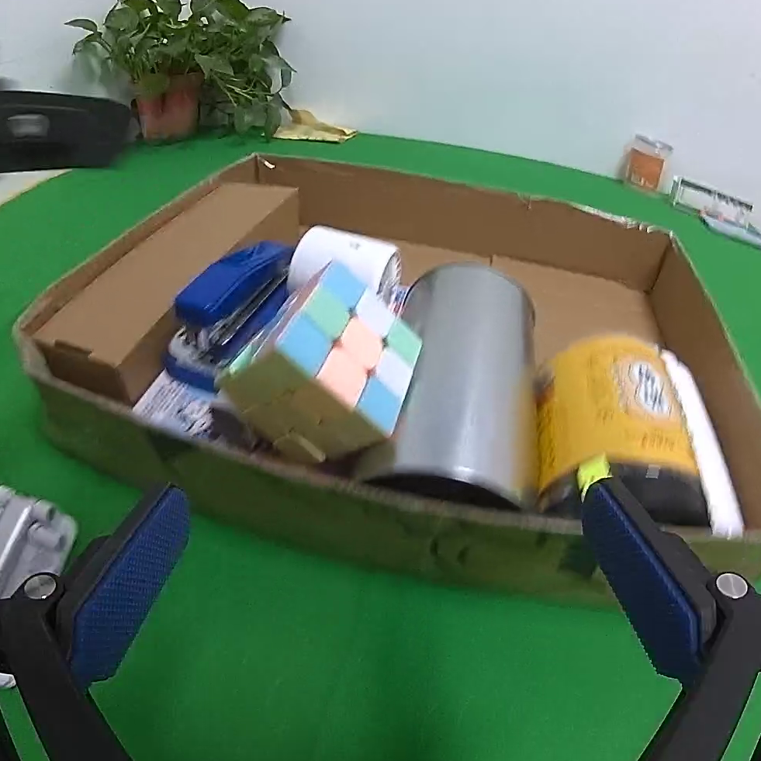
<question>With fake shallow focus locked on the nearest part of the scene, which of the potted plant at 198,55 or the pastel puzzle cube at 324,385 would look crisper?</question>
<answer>the pastel puzzle cube</answer>
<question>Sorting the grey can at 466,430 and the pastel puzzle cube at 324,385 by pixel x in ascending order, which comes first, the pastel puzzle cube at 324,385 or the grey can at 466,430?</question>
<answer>the pastel puzzle cube</answer>
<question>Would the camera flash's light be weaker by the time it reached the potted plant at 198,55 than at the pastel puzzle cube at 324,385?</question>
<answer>yes</answer>
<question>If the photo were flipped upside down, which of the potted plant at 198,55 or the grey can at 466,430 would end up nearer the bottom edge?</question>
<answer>the potted plant</answer>
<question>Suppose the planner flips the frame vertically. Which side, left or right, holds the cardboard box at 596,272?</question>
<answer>right</answer>
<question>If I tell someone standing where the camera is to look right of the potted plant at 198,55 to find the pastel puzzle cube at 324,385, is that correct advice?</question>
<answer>yes</answer>
